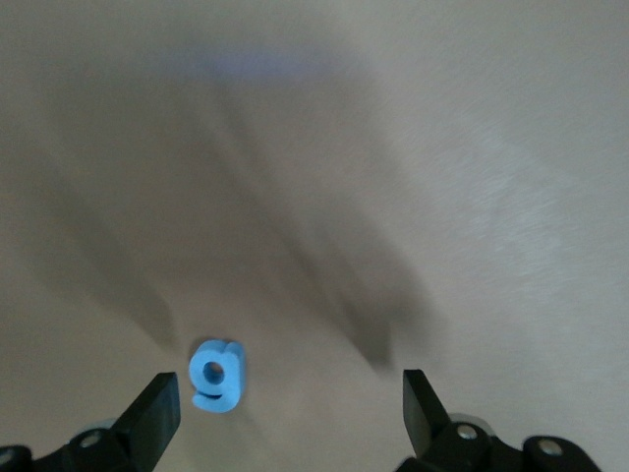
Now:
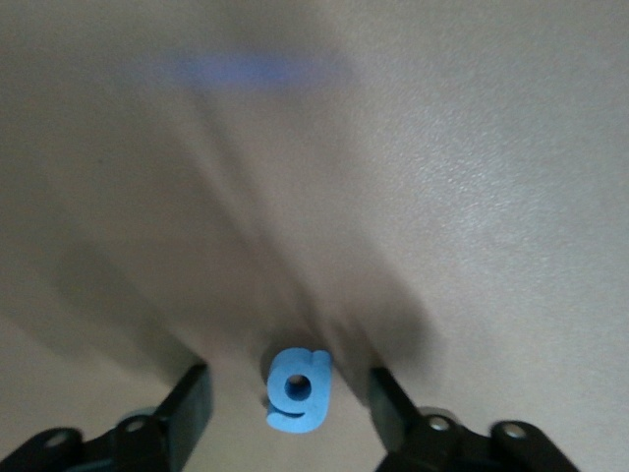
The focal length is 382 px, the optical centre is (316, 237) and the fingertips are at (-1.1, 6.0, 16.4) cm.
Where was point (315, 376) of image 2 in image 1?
[227, 364]
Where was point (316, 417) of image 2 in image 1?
[232, 399]
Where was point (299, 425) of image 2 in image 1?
[218, 405]
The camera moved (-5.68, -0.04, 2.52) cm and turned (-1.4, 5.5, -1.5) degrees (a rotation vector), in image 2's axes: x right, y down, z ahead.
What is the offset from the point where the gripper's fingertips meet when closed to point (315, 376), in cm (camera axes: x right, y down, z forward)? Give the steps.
Match in image 1: (227, 364)
Lens distortion: small
Corrected for the turn = (227, 364) rotated by (1.4, -5.5, 1.5) degrees = (185, 354)
Shift in x = 185 − 315 = -130 px
Pixels from centre = 185 − 316 = -131 px
Depth = (focal length × move right − pixels from centre × move ahead) ÷ shift = (382 × (-5.68) − (-131) × 2.52) ÷ (-130) = (-2169.76 − (-330.12)) ÷ (-130) = -1839.64 ÷ (-130) = 14.2 cm
Right of the camera = (x − centre x) × depth ÷ focal length = (315 − 316) × 14.2 ÷ 382 = 0.0 cm
Down from the camera = (y − centre y) × depth ÷ focal length = (376 − 237) × 14.2 ÷ 382 = 5.2 cm
Offset = (right, down, depth) − fingertips = (0.0, 5.2, 14.2) − (-1.1, 6.0, 16.4) = (1.1, -0.8, -2.2) cm
Would the fingertips close on that exact spot? maybe
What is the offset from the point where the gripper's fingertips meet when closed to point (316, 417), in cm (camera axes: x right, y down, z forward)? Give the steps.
Match in image 1: (232, 399)
Lens distortion: small
Corrected for the turn = (232, 399) rotated by (1.4, -5.5, 1.5) degrees = (189, 389)
Shift in x = 189 − 316 = -127 px
Pixels from centre = 189 − 316 = -127 px
Depth = (focal length × move right − pixels from centre × move ahead) ÷ shift = (382 × (-5.68) − (-127) × 2.52) ÷ (-127) = (-2169.76 − (-320.04)) ÷ (-127) = -1849.72 ÷ (-127) = 14.6 cm
Right of the camera = (x − centre x) × depth ÷ focal length = (316 − 316) × 14.6 ÷ 382 = 0.0 cm
Down from the camera = (y − centre y) × depth ÷ focal length = (417 − 237) × 14.6 ÷ 382 = 6.9 cm
Offset = (right, down, depth) − fingertips = (0.0, 6.9, 14.6) − (-1.1, 6.0, 16.4) = (1.1, 0.9, -1.8) cm
Would the fingertips close on that exact spot? yes
